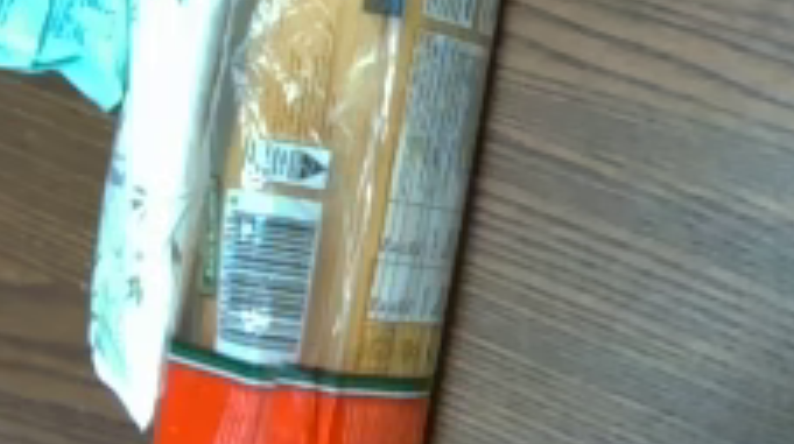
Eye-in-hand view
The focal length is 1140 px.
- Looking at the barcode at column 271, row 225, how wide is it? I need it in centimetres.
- roughly 2.3 centimetres
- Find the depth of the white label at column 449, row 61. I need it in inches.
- I'd say 12.8 inches.
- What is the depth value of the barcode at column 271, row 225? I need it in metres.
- I'd say 0.303 metres.
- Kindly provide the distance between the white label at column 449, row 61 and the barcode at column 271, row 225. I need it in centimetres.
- Somewhere around 6.9 centimetres.
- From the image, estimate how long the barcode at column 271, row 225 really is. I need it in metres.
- It measures roughly 0.044 metres.
